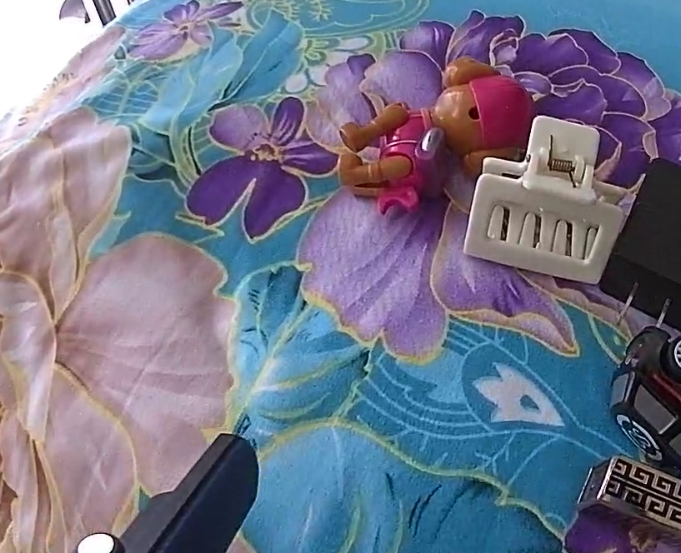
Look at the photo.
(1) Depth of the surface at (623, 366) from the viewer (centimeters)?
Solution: Roughly 13.0 cm from the viewpoint.
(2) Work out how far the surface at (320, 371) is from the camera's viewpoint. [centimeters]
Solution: Roughly 16.6 cm.
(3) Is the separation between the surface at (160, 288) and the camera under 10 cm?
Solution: no
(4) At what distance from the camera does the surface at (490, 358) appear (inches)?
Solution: 6.2 in.
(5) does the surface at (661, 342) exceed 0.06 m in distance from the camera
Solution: yes
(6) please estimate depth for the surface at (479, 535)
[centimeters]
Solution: Around 12.8 cm.
